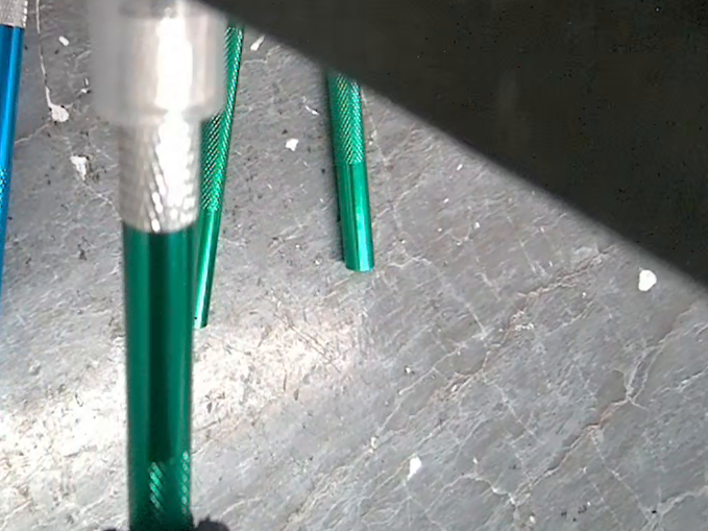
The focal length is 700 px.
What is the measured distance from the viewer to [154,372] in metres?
0.07

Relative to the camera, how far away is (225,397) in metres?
0.18

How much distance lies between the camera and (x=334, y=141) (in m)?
0.18

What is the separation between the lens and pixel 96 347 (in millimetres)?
160

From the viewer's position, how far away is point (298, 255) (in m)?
0.19

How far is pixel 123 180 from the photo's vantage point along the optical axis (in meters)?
0.06

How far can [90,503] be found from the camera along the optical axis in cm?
16.7

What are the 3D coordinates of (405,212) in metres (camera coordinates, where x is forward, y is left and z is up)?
(0.203, -0.012, 0.014)

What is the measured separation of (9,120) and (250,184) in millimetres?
63

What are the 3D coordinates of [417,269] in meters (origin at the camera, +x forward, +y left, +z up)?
(0.209, -0.015, 0.000)

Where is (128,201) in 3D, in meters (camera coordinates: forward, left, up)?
(0.065, 0.022, 0.006)

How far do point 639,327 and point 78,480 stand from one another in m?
0.18

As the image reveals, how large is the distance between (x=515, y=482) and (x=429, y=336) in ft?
0.19

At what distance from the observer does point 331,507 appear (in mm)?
207

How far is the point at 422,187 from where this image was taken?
0.20 m

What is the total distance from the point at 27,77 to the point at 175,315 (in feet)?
0.31

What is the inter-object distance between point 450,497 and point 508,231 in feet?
0.25
